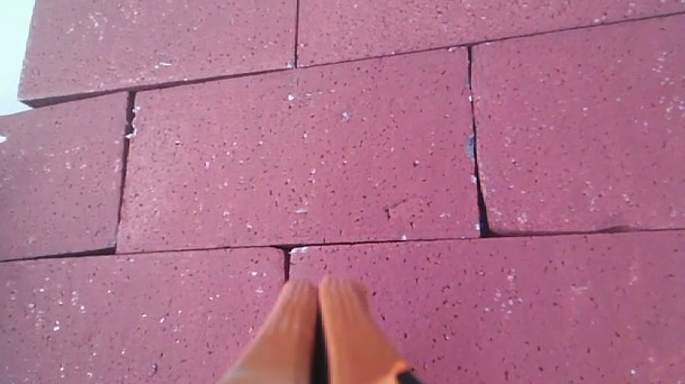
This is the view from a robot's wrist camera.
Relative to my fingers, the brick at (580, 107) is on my right.
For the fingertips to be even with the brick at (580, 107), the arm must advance 19.7 cm.
